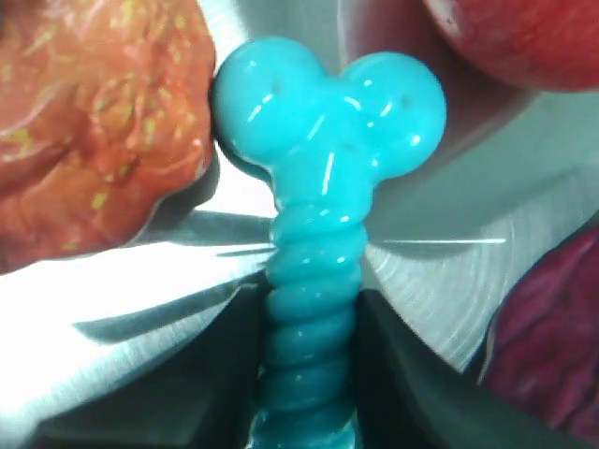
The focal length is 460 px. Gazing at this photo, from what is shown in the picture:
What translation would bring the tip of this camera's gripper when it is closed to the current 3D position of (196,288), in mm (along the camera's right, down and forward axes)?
(-30, -11, 6)

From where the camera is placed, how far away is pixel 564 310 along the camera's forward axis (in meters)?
0.12

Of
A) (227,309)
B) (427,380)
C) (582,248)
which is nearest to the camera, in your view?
(427,380)

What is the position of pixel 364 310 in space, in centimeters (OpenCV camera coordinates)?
(1.5, 2.3, 10.4)

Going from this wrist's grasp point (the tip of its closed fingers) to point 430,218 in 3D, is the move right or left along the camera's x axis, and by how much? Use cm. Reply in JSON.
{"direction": "right", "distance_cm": 3.8}

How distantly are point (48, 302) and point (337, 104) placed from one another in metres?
0.09

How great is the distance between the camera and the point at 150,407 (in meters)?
0.06

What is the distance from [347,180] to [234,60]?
0.04 meters

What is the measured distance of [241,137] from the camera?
107 mm

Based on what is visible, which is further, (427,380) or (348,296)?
(348,296)

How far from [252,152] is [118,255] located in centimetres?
4.8

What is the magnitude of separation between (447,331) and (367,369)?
0.05 metres

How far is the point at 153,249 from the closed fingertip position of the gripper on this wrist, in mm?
47

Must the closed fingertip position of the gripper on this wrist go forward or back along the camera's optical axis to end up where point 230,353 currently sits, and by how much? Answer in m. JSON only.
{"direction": "back", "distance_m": 0.038}

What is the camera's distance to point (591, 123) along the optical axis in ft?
0.48

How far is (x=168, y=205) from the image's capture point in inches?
4.97

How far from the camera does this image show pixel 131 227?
0.10m

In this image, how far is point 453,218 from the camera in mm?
141

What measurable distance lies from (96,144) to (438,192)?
3.84 inches

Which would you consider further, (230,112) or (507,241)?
(507,241)

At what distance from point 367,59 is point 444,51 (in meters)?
0.04

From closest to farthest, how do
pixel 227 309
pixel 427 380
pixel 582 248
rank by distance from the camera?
pixel 427 380 < pixel 227 309 < pixel 582 248

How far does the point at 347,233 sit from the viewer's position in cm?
10.9

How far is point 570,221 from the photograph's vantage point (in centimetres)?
14.1

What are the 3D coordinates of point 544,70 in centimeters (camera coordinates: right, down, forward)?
(5.5, -3.1, 10.5)

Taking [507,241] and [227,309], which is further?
[507,241]

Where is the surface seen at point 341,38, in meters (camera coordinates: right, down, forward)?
(0.013, -0.050, 0.137)
